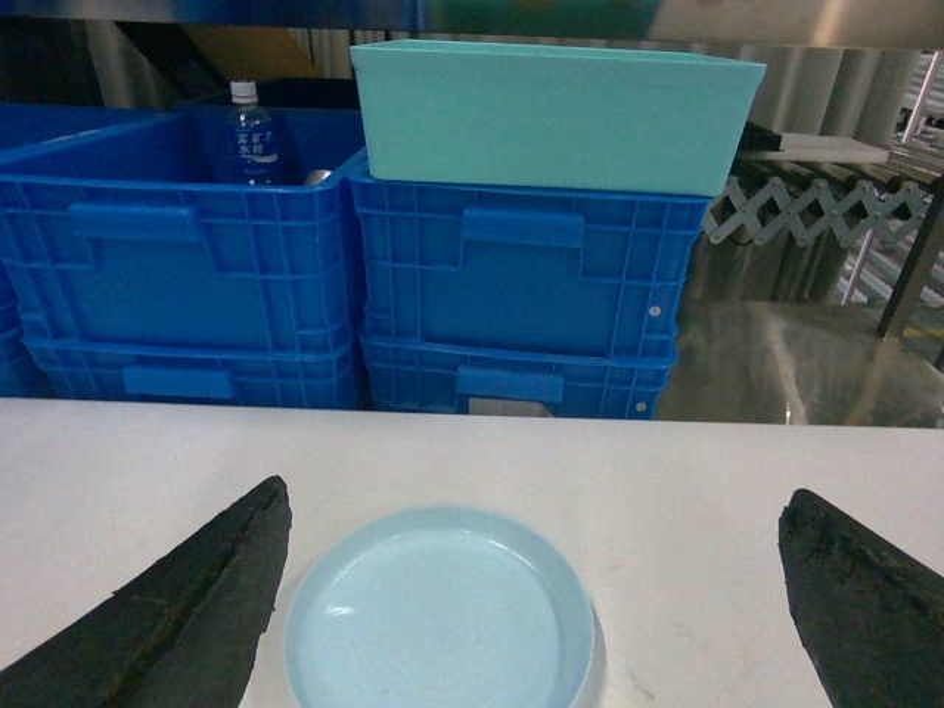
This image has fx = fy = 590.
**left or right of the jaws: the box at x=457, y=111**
left

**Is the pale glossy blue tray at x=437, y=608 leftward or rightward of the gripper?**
left

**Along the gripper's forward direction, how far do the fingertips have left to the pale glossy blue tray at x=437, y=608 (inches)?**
6.8 in

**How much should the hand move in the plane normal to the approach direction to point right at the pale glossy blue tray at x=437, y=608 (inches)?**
1.5 in left, 10.0 in down

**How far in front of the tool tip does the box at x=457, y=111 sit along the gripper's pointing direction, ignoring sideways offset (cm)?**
42.3 cm

